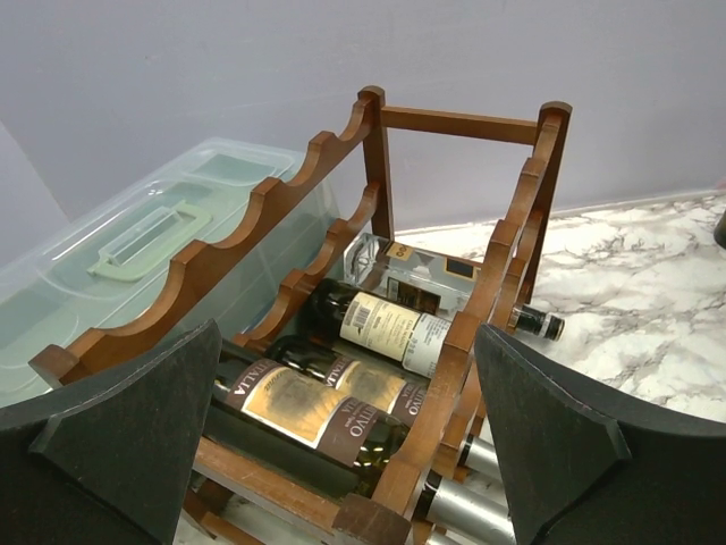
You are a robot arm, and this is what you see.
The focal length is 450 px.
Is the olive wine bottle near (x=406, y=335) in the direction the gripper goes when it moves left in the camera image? No.
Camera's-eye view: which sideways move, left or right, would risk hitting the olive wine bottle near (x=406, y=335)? Right.
